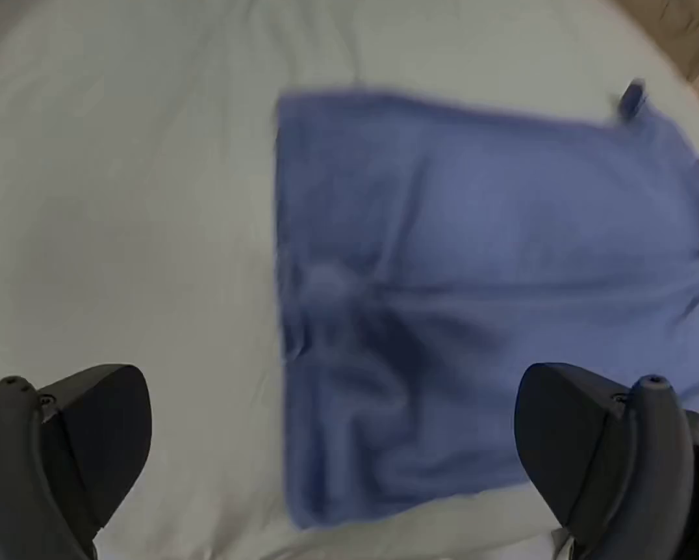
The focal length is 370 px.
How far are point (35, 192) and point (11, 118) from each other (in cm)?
13.2

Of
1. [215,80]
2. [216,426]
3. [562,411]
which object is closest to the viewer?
[562,411]

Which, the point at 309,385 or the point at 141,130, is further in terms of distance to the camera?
the point at 141,130

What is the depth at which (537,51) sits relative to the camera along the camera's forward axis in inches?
17.54

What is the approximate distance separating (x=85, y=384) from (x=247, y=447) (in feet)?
0.526

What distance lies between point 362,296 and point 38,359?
0.771 ft

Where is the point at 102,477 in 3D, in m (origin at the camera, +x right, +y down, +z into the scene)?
(-0.053, 0.047, 0.064)

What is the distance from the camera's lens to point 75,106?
275 mm

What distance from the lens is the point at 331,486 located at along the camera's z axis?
20.5 centimetres

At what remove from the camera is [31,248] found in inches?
8.67

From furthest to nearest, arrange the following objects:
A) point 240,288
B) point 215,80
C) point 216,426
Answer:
point 215,80 → point 240,288 → point 216,426

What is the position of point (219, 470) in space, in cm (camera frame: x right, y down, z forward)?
(-7.6, 11.9, 20.1)

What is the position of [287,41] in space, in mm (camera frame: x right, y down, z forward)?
(-70, -267, 352)

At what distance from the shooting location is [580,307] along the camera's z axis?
0.277m

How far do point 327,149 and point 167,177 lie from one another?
0.445ft

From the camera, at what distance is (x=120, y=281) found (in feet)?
0.751

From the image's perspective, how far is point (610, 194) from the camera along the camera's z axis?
334 mm

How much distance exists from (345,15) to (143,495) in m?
0.537

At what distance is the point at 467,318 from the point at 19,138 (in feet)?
1.447

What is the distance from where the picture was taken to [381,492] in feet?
0.686

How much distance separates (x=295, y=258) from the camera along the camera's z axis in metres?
0.258

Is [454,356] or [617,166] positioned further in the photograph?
[617,166]

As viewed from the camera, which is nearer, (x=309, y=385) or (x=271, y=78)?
(x=309, y=385)
